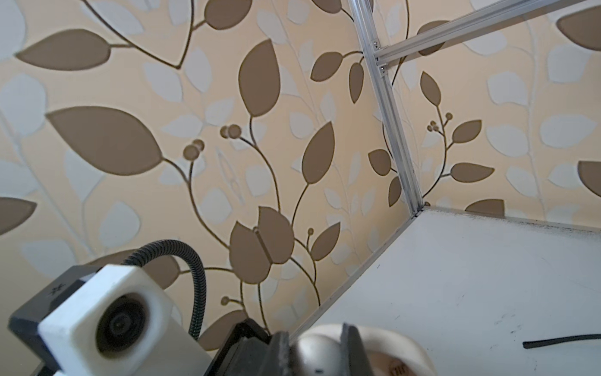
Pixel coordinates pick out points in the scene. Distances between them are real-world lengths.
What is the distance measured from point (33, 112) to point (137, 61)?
15.7 centimetres

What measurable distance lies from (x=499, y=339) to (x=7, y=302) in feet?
2.343

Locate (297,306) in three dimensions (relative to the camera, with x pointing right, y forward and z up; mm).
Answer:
(-3, 692, -261)

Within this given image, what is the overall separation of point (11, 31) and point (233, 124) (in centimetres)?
32.1

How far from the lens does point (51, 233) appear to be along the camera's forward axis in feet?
1.468

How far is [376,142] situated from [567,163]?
0.410 metres

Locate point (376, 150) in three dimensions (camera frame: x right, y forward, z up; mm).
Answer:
(218, 807, 99)

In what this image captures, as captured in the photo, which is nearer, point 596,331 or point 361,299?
point 596,331

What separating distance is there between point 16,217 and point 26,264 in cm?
6.5

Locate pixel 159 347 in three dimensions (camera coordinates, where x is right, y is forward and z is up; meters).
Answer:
(-0.064, 0.138, -0.068)

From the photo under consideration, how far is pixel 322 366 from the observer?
77 mm

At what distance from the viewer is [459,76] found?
624mm

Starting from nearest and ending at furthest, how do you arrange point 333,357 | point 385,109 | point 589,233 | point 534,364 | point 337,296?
1. point 333,357
2. point 534,364
3. point 589,233
4. point 337,296
5. point 385,109

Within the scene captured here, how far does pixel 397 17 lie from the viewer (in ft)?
2.218

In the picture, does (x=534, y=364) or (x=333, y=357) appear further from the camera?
(x=534, y=364)

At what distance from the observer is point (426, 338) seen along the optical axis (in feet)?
1.609

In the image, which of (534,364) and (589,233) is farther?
(589,233)

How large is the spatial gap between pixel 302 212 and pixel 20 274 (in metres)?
0.477

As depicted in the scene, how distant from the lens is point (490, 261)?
1.870 ft

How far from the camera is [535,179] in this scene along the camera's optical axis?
0.598 metres

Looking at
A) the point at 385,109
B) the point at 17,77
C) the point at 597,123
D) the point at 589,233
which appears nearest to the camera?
the point at 17,77

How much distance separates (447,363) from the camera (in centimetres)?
44.1

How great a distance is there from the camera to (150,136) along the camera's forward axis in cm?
50.6
